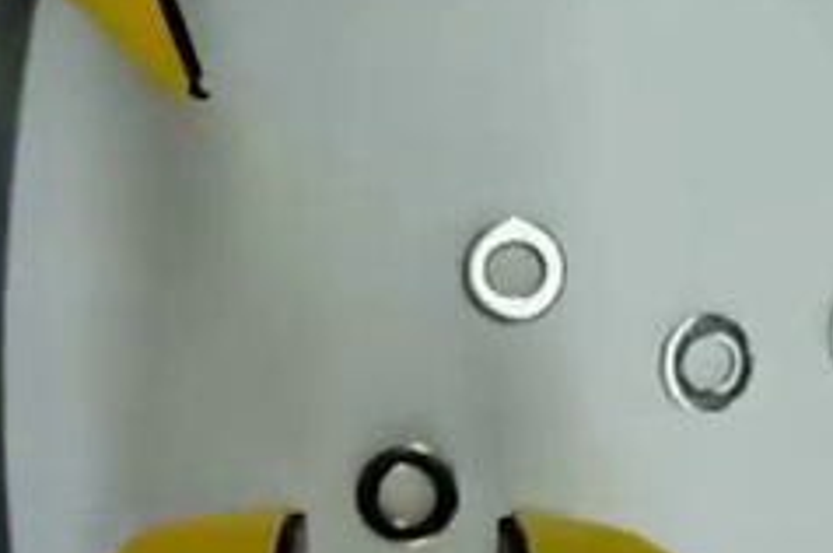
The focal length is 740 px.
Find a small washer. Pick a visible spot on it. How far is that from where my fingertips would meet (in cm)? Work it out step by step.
Where the fingertips would meet: at (388, 535), depth ~ 12.5 cm
Small washer: at (509, 232), depth ~ 13.8 cm
Ahead = object depth - fingertip depth = 13.8 - 12.5 = 1.3 cm
Right of the fingertips ~ 2.3 cm
Down from the fingertips ~ -5.5 cm
Distance = sqrt(ahead**2 + right**2 + down**2) = sqrt(1.3**2 + 2.3**2 + (-5.5)**2) = 6.1 cm
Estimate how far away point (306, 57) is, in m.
0.15
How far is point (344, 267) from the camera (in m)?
0.14
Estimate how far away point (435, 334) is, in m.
0.14
